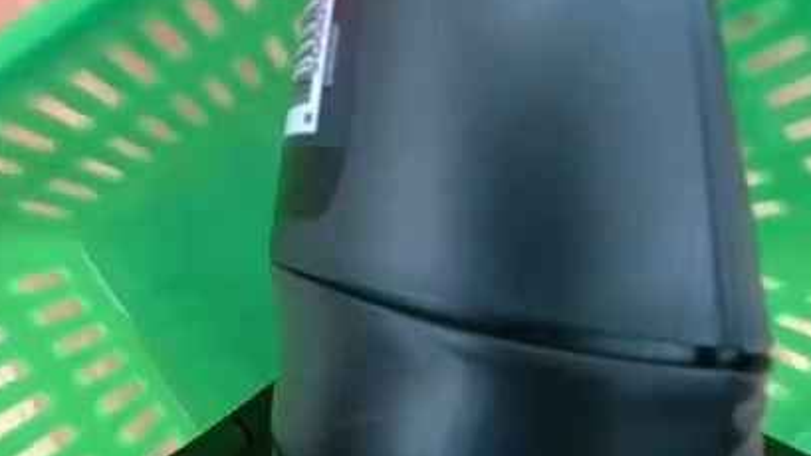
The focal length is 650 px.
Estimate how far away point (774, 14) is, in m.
0.112
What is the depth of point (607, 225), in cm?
5.2
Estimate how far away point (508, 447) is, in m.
0.054
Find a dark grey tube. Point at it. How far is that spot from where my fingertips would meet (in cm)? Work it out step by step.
Where the fingertips would meet: at (463, 363), depth ≈ 10.9 cm
Dark grey tube: at (508, 112), depth ≈ 5.3 cm
Ahead = object depth - fingertip depth = 5.3 - 10.9 = -5.6 cm
Right of the fingertips ≈ -0.2 cm
Down from the fingertips ≈ -3.0 cm
Straight-line distance = √(ahead² + right² + down²) = √((-5.6)² + (-0.2)² + (-3.0)²) = 6.4 cm
